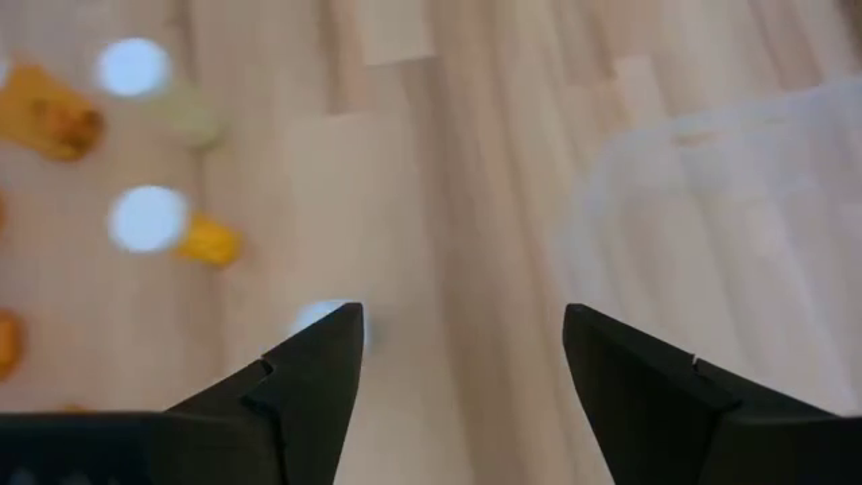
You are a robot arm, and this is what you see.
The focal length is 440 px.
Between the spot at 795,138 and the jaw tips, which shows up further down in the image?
the jaw tips

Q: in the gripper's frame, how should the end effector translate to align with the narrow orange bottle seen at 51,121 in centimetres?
left by 19.8 cm and up by 3.8 cm

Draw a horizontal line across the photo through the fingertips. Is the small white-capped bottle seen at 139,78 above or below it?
above

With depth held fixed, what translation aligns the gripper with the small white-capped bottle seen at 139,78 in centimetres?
left by 12.9 cm and up by 5.7 cm

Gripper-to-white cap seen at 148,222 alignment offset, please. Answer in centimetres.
left by 11.8 cm and up by 0.5 cm

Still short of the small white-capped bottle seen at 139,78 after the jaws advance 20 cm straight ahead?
no

